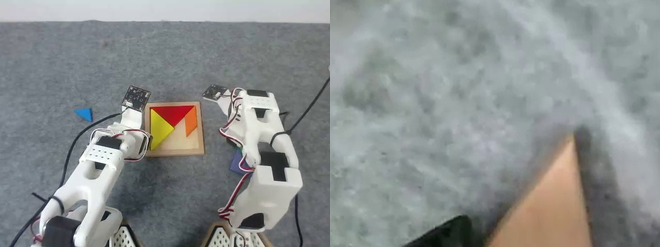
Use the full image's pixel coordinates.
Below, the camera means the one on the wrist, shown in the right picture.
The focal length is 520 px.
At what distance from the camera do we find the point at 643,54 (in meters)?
0.099

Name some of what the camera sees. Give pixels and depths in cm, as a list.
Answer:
- plain wood triangle (540,243): 11.1 cm

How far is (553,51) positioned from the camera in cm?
10.1

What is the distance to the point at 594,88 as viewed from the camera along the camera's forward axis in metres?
0.104

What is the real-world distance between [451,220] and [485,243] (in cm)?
1.0

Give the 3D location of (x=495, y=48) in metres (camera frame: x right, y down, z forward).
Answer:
(0.000, -0.014, 0.102)

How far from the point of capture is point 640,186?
111mm

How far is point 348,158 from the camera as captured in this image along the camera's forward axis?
0.117 metres

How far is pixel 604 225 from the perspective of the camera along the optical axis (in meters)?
0.117

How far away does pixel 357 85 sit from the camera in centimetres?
10.9

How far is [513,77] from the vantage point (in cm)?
10.4

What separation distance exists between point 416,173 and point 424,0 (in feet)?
0.125

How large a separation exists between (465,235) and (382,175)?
23 millimetres

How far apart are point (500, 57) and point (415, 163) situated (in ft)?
0.103

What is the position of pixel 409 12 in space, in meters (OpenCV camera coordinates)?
(-0.016, -0.021, 0.101)

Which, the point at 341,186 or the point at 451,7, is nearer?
the point at 451,7
